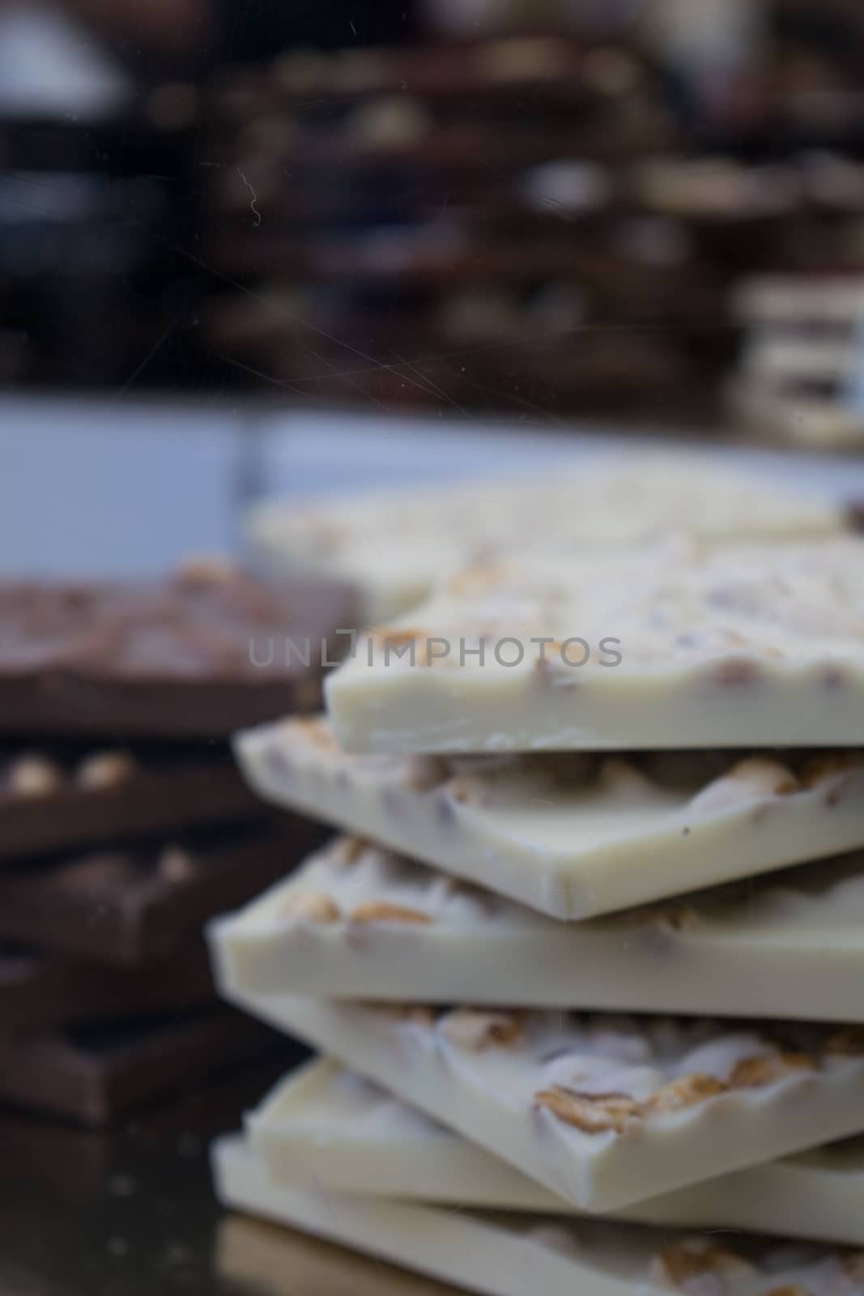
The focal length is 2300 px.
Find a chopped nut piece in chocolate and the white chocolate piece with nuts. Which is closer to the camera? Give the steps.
Chopped nut piece in chocolate: at (747, 783), depth ~ 35.2 cm
White chocolate piece with nuts: at (527, 515), depth ~ 63.4 cm
Comparison: 35.2 < 63.4
Answer: chopped nut piece in chocolate
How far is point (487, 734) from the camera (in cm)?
35.5
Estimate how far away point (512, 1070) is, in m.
0.362
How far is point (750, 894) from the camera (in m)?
0.359
